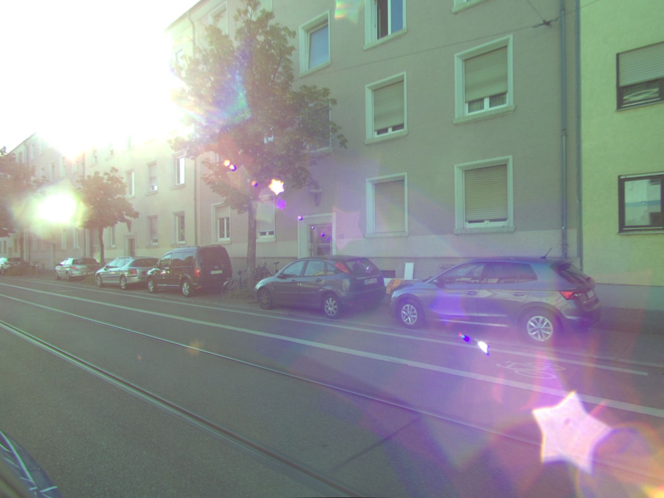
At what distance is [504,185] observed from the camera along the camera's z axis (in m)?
11.1

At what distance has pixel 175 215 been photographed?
23.5m

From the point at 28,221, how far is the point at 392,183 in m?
35.1

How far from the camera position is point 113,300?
15335 mm

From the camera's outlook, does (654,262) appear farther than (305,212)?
No

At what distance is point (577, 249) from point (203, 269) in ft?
38.9

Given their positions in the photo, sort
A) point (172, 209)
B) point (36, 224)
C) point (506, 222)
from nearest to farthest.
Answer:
1. point (506, 222)
2. point (172, 209)
3. point (36, 224)

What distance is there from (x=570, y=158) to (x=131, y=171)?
2599cm

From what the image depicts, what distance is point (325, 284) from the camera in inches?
399

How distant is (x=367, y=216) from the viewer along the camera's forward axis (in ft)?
46.3

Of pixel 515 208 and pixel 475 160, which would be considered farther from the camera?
pixel 475 160

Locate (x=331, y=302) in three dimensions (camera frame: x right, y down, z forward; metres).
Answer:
(0.01, 1.27, 10.02)

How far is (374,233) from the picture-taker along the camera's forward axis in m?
14.1

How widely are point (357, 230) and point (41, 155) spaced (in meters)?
42.4

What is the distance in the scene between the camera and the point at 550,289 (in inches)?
268

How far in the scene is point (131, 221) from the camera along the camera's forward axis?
27.4m

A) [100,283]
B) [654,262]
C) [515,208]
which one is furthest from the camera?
[100,283]

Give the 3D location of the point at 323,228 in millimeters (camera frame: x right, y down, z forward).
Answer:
(-293, -768, 15922)

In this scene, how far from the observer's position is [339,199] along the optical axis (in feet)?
49.2

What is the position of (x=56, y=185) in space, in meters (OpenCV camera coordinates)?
(-25.61, -5.74, 39.21)

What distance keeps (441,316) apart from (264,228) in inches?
454

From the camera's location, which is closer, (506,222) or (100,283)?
(506,222)

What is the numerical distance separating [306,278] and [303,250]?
573 centimetres
